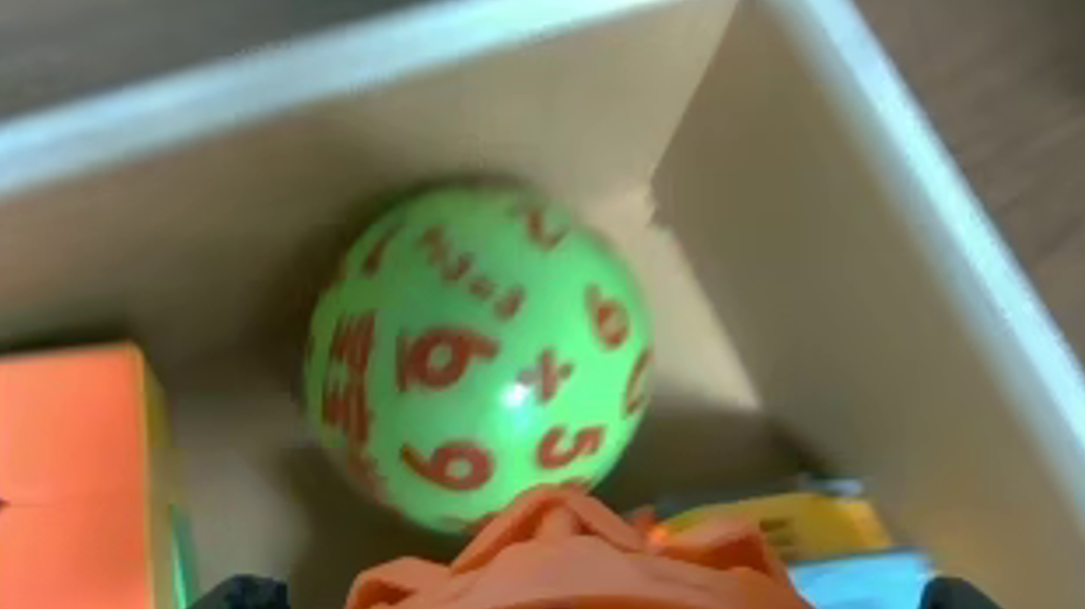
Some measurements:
Can the hand, opened 3 in, get around the green ball near x=481, y=355? True or false?
True
Which one is closer up, the green ball near x=481, y=355 or the box near x=659, y=78?
green ball
